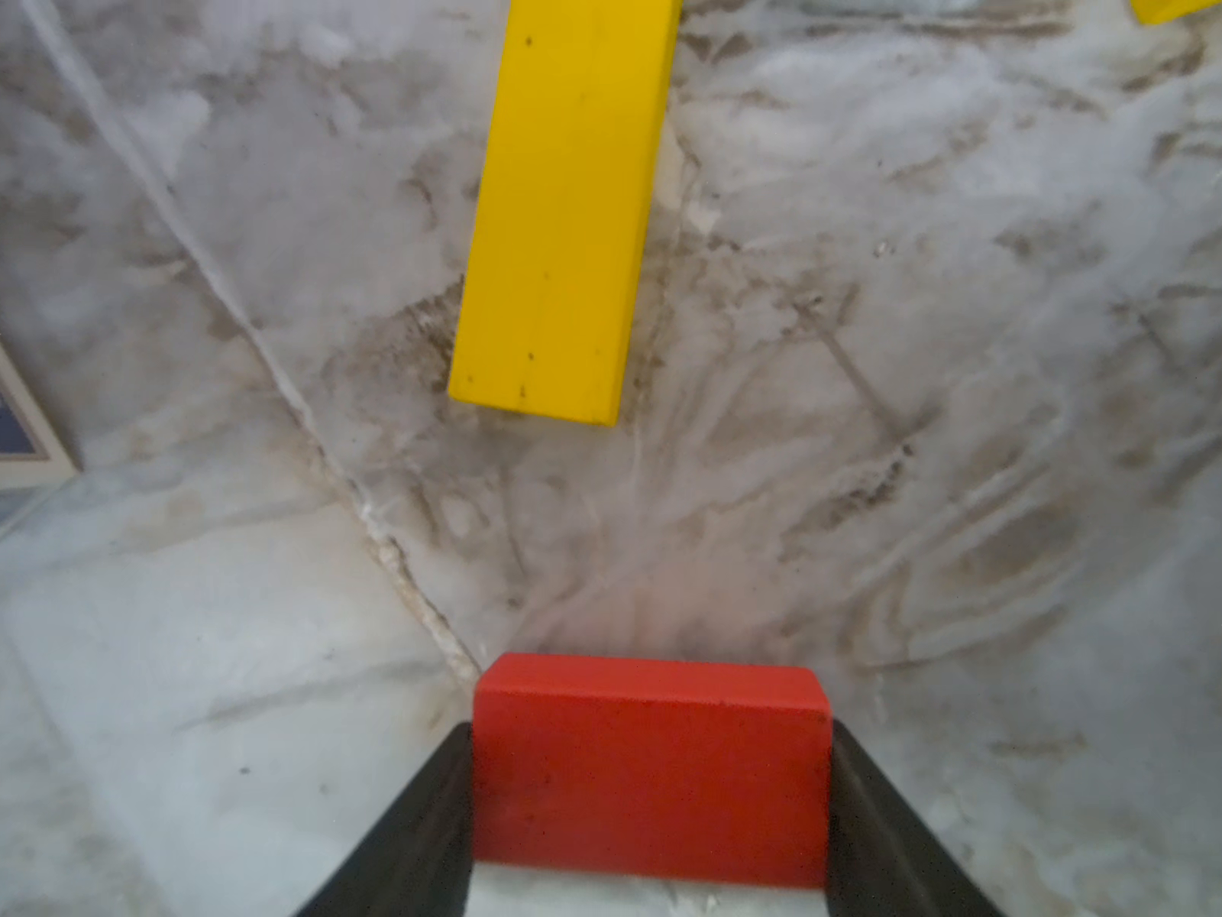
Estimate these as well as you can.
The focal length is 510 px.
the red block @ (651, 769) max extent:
5.9 cm.
